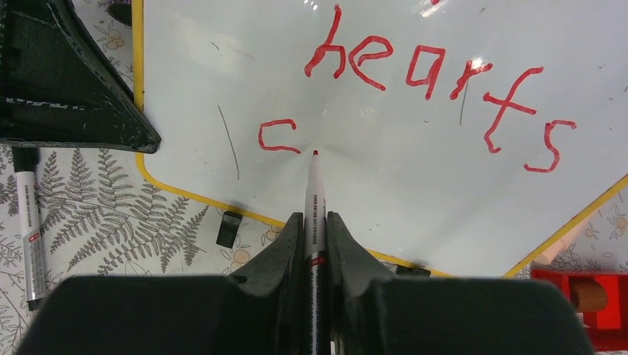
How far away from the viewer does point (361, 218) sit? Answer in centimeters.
23.4 centimetres
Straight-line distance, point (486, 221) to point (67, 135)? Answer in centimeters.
26.8 centimetres
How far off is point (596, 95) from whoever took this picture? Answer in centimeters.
16.5 centimetres
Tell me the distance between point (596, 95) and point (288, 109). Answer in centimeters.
16.4 centimetres
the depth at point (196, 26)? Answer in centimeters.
16.4 centimetres
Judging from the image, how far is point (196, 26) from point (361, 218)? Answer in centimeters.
16.0 centimetres
